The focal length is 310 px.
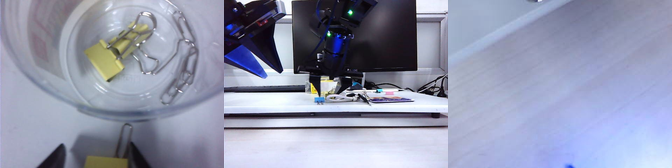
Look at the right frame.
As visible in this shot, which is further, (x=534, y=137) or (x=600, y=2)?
(x=600, y=2)

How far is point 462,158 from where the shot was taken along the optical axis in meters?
0.223

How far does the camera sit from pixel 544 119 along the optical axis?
0.245 meters

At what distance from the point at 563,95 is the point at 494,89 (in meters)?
0.055

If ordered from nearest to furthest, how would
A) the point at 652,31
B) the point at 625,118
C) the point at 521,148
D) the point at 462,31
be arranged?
the point at 462,31 → the point at 521,148 → the point at 625,118 → the point at 652,31

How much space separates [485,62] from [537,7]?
0.070 metres

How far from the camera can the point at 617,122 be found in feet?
0.856

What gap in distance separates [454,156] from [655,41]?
195 millimetres

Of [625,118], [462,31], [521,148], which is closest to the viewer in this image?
[462,31]

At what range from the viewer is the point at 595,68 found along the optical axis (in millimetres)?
263

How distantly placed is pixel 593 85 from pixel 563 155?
61mm

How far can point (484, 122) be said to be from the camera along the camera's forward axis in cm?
23.1

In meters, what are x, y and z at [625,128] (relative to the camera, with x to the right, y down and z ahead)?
(0.053, 0.036, 0.262)

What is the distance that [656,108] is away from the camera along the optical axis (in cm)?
27.3

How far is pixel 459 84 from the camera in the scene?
230mm

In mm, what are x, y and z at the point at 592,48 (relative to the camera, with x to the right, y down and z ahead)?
(28, -31, 265)

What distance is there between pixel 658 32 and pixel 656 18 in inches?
0.51

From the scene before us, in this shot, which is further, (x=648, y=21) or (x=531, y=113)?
(x=648, y=21)

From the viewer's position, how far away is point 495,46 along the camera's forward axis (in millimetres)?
242

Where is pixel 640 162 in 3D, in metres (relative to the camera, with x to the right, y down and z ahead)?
(0.064, 0.062, 0.261)

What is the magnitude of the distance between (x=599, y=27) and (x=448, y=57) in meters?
0.143

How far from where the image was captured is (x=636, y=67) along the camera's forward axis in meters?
0.274

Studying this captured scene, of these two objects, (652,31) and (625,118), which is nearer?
(625,118)
